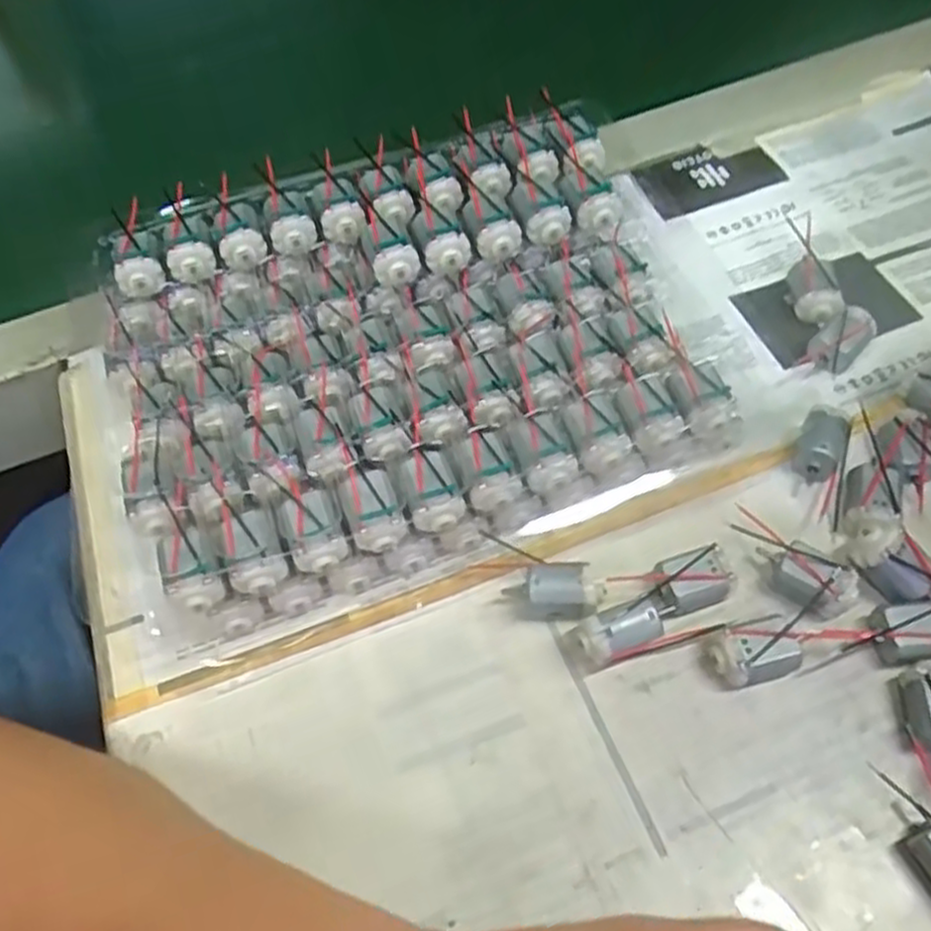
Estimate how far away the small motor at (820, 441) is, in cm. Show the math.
Edge pixels: (838, 410), (807, 484)
Real size: about 3.2 cm
Apparent size = sqrt((838 - 807)^2 + (484 - 410)^2) = 80 px
Focal length: about 790 px
Depth = focal length * real size / apparent size = 790 * 3.2 / 80 = 31.6 cm
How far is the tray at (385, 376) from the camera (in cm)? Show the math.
Edge pixels: (122, 505), (664, 307)
Real size: about 24.0 cm
Apparent size = sqrt((664 - 122)^2 + (505 - 307)^2) = 577 px
Depth = focal length * real size / apparent size = 790 * 24.0 / 577 = 32.9 cm
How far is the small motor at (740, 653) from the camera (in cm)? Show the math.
Edge pixels: (707, 667), (798, 641)
Real size: about 3.2 cm
Apparent size = sqrt((798 - 707)^2 + (667 - 641)^2) = 95 px
Depth = focal length * real size / apparent size = 790 * 3.2 / 95 = 26.6 cm
